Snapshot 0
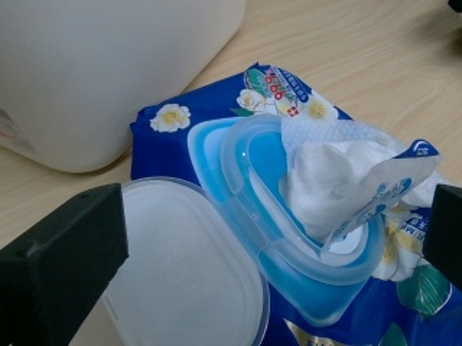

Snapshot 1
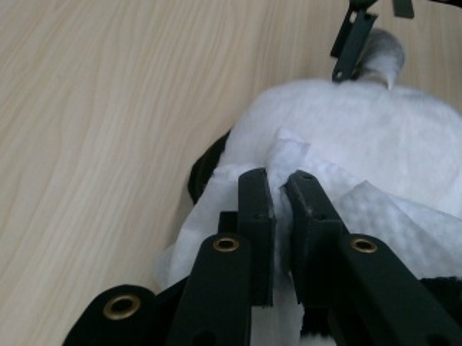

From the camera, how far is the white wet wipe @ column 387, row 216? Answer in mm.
86 mm
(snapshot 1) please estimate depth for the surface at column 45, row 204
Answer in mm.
223 mm
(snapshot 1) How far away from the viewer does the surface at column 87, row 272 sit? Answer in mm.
205 mm
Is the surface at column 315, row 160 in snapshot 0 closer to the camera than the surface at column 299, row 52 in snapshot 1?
yes
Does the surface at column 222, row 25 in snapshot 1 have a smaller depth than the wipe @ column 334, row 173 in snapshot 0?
no
